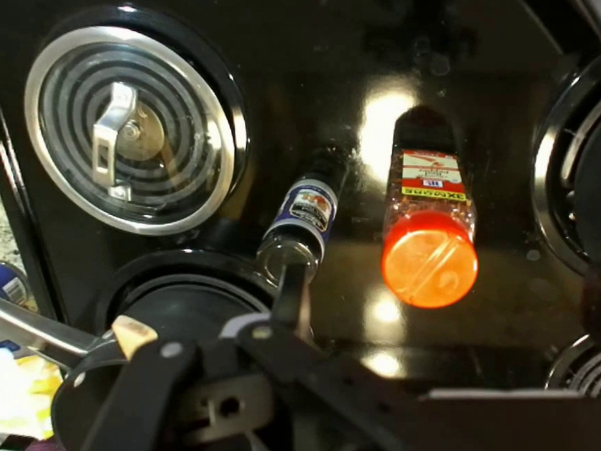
How far from the camera would you say the spot at pixel <31, 155> is? Use meters. Just the number. 0.481
Please tell me whether the spot at pixel <480, 325> or the spot at pixel <466, 265> is farther from the camera. spot at pixel <480, 325>
Quick sanity check: the spot at pixel <130, 346> more than 0.1 metres out from the camera? (Y/N) Y.
Quick one: depth of the spot at pixel <7, 193>? Use meters. Just the number. 0.500
Along the viewing direction, how far away is the spot at pixel <38, 224>? Use meters. Just the number. 0.515
Estimate the true distance between the spot at pixel <490, 122> and the spot at pixel <31, 155>. Use meters. Just the number. 0.399
camera to the spot at pixel <490, 122> distance pls
Use meters. Just the number. 0.397
Straight-line distance, the spot at pixel <466, 265> to the spot at pixel <130, 346>? Use meters. Just the number. 0.201
